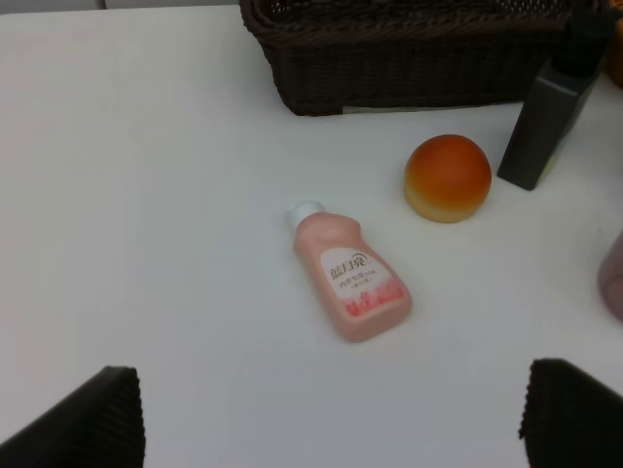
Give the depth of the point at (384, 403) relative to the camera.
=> 39.1 cm
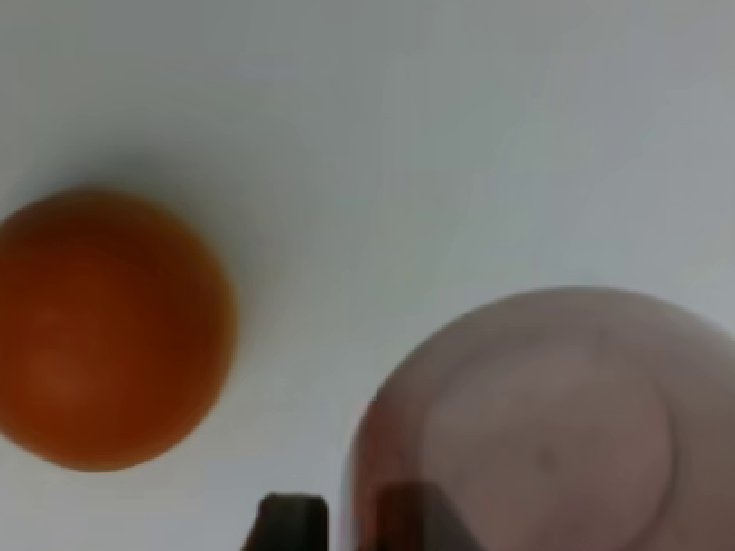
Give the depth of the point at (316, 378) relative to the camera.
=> 31.5 cm
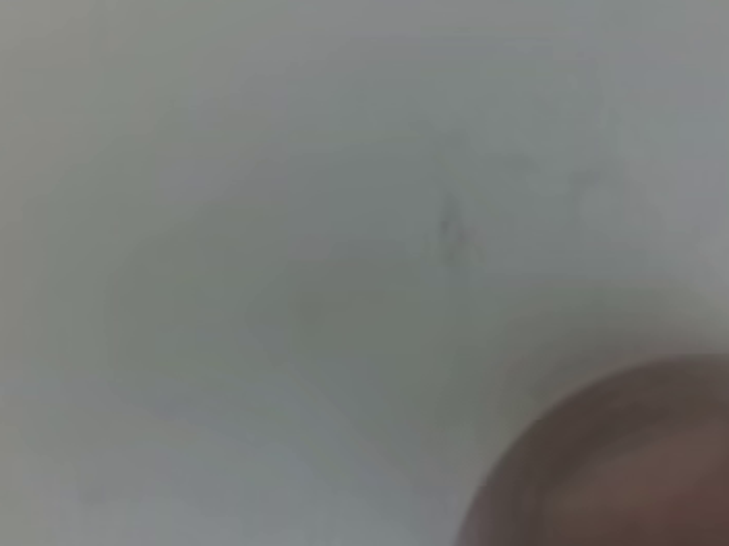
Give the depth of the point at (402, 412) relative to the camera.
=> 18.7 cm
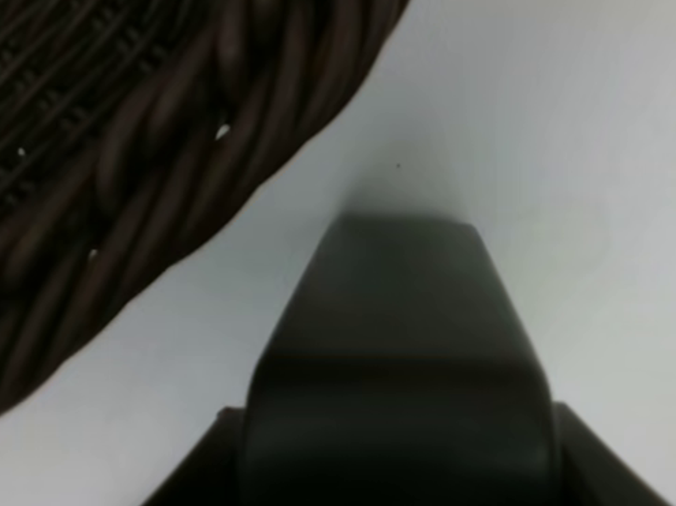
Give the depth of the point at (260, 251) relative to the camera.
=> 21.5 cm
